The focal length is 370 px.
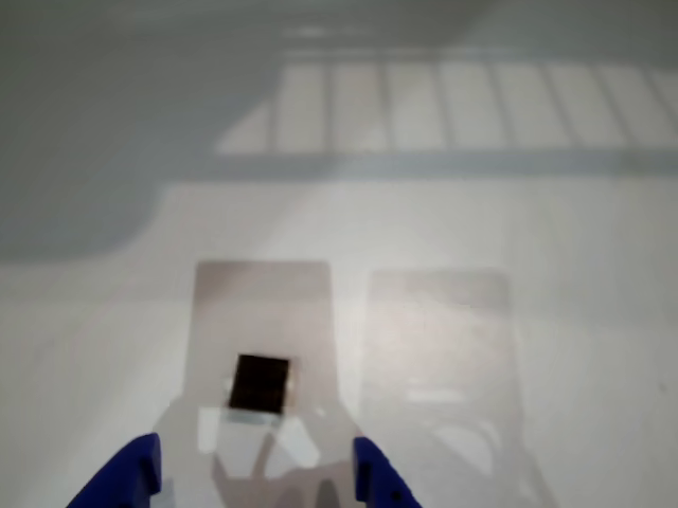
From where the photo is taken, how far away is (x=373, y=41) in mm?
215

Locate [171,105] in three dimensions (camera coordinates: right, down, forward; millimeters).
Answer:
(-91, -84, 202)

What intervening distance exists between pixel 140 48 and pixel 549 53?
237 mm

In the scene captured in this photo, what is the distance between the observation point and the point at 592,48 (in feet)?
0.699

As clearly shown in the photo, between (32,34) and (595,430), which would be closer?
(595,430)

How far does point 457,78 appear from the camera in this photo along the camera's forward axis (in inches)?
8.02

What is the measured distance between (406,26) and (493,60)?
0.179ft

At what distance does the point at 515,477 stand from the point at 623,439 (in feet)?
0.149

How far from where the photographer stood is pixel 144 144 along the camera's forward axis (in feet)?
0.633

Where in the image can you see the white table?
(551, 316)

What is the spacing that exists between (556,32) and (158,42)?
0.771 feet

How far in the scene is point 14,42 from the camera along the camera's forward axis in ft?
0.726

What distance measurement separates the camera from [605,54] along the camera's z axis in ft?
0.693

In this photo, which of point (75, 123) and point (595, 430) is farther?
point (75, 123)

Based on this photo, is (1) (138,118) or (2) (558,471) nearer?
(2) (558,471)

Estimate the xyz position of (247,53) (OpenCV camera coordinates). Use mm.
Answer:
(-51, -118, 211)

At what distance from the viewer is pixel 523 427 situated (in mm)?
141

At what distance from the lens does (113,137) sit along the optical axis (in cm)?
19.5
